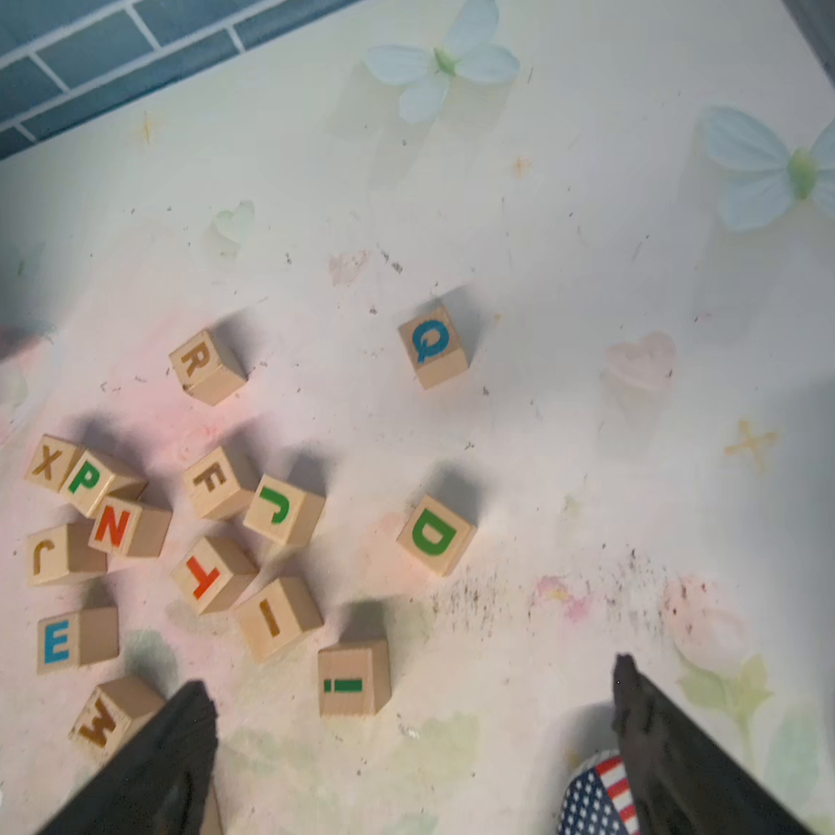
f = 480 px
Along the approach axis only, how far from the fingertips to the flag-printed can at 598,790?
~6 centimetres
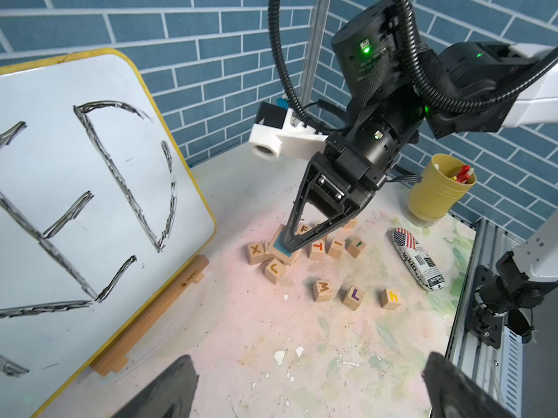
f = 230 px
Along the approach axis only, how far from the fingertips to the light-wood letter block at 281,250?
~13 centimetres
